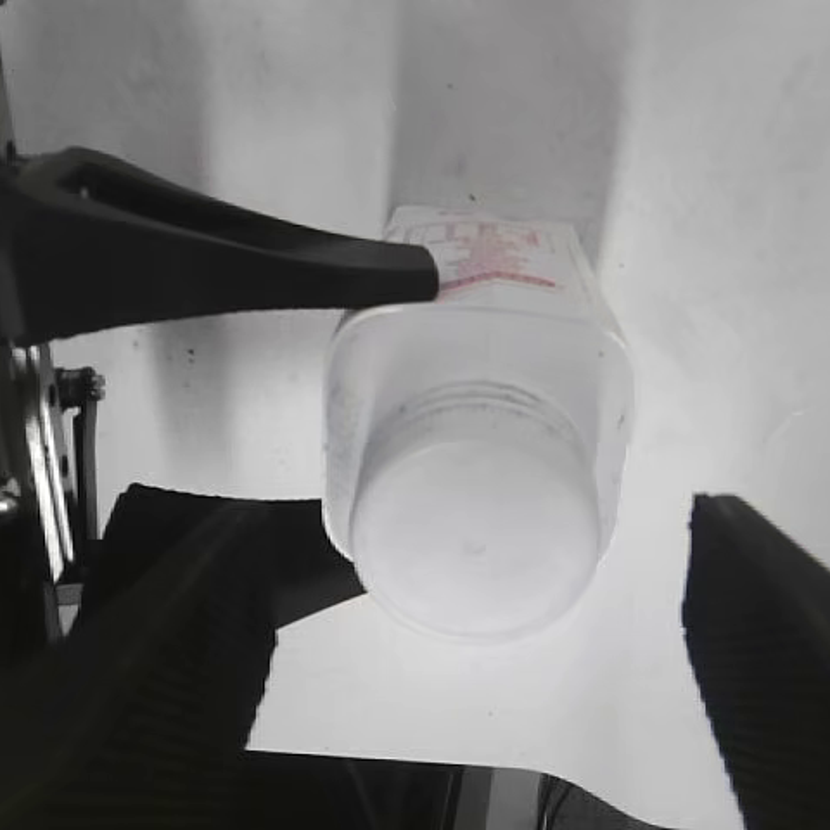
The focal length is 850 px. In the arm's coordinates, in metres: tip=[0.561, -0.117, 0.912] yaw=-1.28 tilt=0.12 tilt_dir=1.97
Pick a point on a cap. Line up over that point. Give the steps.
Cap: pixel (471, 526)
Where the gripper would land: (486, 532)
Offset right in the picture ≈ -0.002 m
Offset up in the picture ≈ 0.001 m
Picture right, in the arm's axes = (cos(yaw), sin(yaw)) = (cos(-1.28), sin(-1.28)) = (0.287, -0.958)
Picture up, in the arm's axes = (-sin(yaw), cos(yaw)) = (0.958, 0.287)
Move = offset right × picture right + offset up × picture up = -0.002 × (0.287, -0.958) + 0.001 × (0.958, 0.287) = (0.000, 0.002) m
New position = tip + move = (0.561, -0.117) + (0.000, 0.002) = (0.561, -0.115) m
Distance to move = √(0.000² + 0.002²) = 0.002 m
Lined up before moving (within 0.02 m)? 0.002 < 0.02, so yes
